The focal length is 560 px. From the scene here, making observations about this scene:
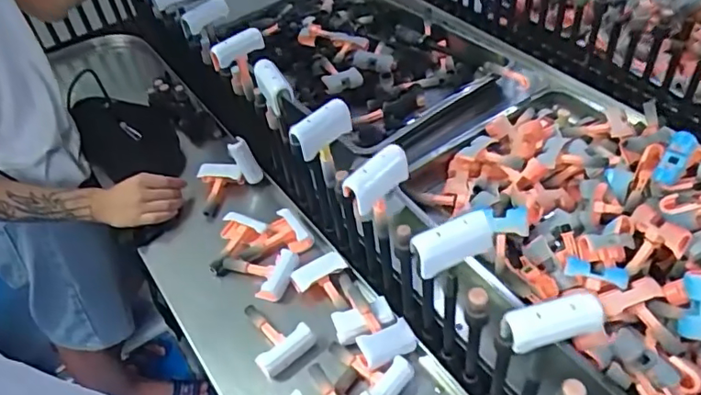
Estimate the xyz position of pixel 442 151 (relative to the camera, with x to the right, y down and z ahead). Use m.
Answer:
(0.154, -0.078, 0.936)

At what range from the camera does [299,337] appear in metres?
0.714

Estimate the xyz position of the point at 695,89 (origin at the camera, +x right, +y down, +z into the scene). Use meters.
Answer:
(0.578, -0.180, 0.935)

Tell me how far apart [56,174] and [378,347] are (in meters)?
0.734

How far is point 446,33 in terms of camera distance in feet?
4.128

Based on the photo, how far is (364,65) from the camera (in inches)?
45.22

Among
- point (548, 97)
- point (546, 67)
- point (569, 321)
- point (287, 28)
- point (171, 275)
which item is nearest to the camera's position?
point (569, 321)

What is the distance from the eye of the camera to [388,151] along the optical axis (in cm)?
58.9

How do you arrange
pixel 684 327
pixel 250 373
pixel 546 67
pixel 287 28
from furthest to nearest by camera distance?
pixel 287 28, pixel 546 67, pixel 250 373, pixel 684 327

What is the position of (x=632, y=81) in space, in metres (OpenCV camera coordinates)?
(0.523, -0.215, 1.037)

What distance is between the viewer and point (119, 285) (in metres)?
1.146

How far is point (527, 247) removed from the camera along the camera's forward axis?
752mm

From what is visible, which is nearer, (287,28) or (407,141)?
(407,141)

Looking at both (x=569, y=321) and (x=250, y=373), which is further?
(x=250, y=373)

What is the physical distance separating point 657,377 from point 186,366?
143.5 centimetres

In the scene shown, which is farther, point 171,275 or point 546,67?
point 546,67

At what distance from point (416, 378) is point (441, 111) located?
1.723ft

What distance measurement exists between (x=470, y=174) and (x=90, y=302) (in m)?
0.806

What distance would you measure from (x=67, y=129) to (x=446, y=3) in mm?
898

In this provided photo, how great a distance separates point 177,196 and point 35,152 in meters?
0.257

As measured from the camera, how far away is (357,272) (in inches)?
31.68

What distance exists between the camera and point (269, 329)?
2.464 feet

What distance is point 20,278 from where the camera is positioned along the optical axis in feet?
3.560
